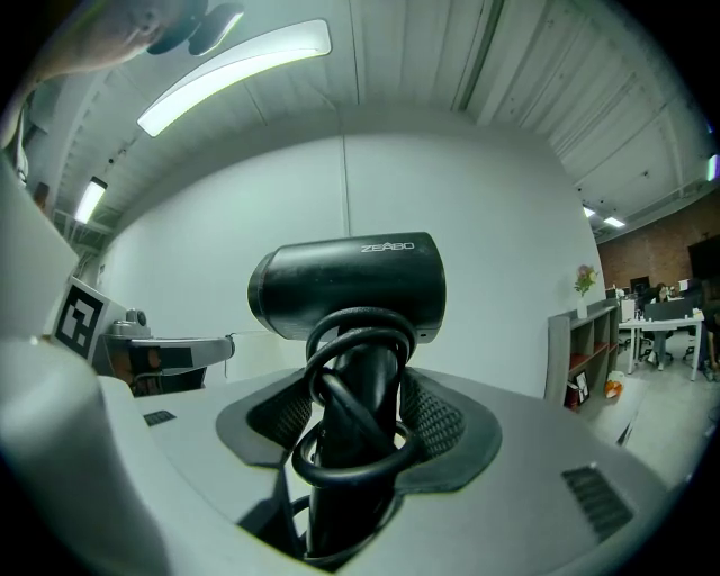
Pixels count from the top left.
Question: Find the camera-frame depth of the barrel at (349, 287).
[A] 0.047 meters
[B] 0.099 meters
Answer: B

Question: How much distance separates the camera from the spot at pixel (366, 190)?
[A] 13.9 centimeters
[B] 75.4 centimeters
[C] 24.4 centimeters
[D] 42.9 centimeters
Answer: B

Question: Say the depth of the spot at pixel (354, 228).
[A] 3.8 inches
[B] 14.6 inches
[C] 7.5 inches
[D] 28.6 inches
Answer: D

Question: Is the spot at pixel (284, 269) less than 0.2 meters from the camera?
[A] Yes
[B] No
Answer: A

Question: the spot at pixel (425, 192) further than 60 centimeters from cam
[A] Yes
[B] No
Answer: A

